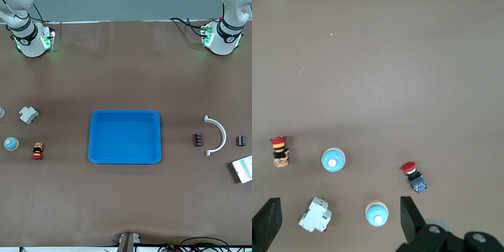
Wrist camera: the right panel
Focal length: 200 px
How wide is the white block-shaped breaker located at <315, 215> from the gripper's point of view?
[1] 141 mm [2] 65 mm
[2] 65 mm
